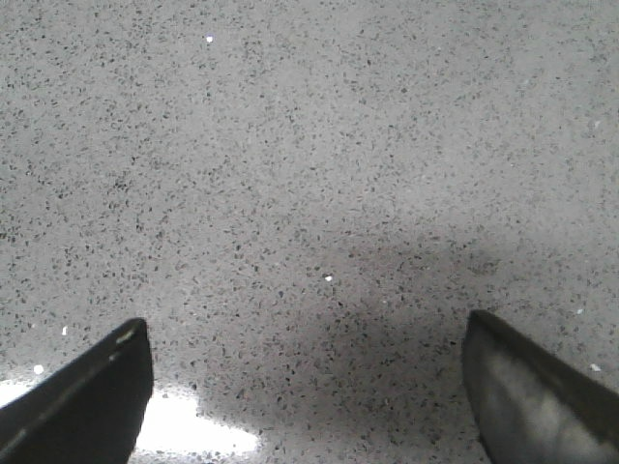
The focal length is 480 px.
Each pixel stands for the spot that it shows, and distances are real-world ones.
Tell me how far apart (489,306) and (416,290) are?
1.54 inches

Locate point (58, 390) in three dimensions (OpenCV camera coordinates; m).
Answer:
(-0.042, 0.029, 0.081)

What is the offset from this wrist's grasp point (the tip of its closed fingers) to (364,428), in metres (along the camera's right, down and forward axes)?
(0.025, 0.069, 0.116)

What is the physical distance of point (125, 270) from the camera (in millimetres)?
247

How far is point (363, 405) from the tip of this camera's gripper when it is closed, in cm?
13.5

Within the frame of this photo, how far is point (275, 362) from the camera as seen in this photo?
0.239m

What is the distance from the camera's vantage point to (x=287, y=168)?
0.869 ft

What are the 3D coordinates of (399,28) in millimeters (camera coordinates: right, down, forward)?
(57, -117, 292)

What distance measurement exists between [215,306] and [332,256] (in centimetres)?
6.6

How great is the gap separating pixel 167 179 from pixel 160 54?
0.078 meters

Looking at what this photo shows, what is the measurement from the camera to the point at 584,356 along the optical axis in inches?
9.72

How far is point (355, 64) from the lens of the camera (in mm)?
284

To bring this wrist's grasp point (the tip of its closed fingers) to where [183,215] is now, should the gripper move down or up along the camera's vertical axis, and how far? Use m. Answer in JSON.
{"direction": "up", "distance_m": 0.035}

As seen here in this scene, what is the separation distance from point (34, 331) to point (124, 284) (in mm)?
47

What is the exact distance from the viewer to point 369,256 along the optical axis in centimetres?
25.4

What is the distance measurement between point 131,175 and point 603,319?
0.262 meters

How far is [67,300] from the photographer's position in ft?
0.794

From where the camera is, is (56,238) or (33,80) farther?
(33,80)

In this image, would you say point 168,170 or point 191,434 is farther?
point 168,170

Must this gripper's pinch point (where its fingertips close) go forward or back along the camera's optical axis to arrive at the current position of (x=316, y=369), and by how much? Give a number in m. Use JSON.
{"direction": "forward", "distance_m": 0.122}

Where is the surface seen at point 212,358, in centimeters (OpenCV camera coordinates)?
(-4.7, 6.8, 23.8)

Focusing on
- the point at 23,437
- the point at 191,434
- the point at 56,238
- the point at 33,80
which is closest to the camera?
the point at 23,437

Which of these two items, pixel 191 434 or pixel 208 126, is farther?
pixel 208 126

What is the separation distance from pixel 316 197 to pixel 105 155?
11.8 centimetres

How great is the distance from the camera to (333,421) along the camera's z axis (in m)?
0.233

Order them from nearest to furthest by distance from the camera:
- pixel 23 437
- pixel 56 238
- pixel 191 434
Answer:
1. pixel 23 437
2. pixel 191 434
3. pixel 56 238

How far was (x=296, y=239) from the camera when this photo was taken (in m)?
0.255
